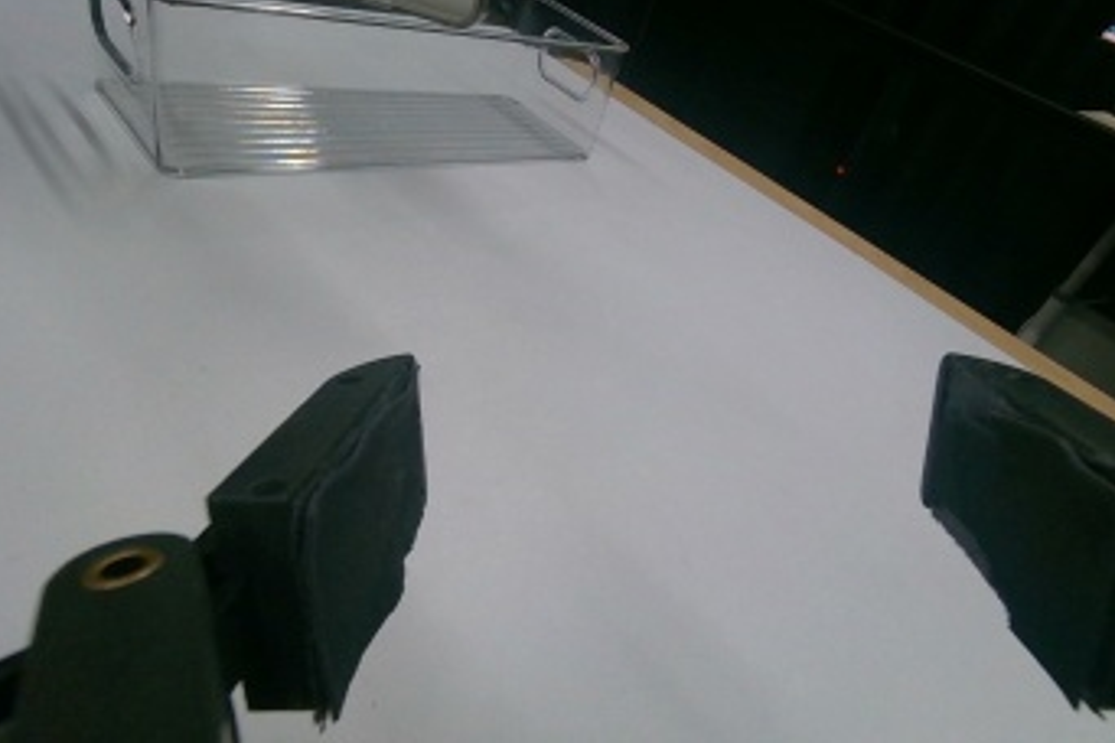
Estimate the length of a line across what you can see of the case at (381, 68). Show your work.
Actual span: about 26.7 cm
Edge pixels: (102, 68), (617, 68)
Span in pixels = 617 - 102 = 515 px
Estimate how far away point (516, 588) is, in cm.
19.2
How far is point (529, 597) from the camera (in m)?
0.19
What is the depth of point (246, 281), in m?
0.26
